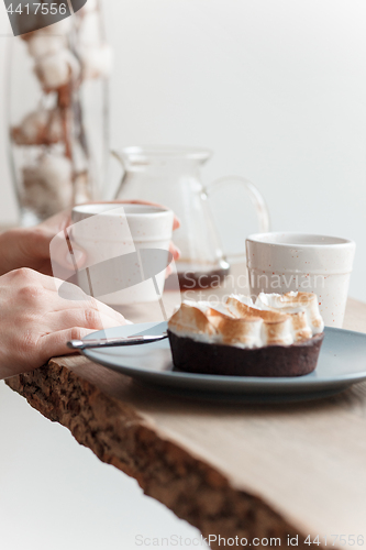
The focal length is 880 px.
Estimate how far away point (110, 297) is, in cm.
81.5
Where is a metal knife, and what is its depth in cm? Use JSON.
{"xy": [114, 341], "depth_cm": 57.2}
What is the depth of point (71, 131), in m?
1.25
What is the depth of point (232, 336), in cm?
53.1
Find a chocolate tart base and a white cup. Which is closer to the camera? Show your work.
Chocolate tart base: pixel (245, 358), depth ≈ 52.8 cm
White cup: pixel (302, 268), depth ≈ 70.3 cm
Compare the depths: 52.8 < 70.3
Answer: chocolate tart base
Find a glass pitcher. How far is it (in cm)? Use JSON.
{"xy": [186, 204], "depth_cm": 91.9}
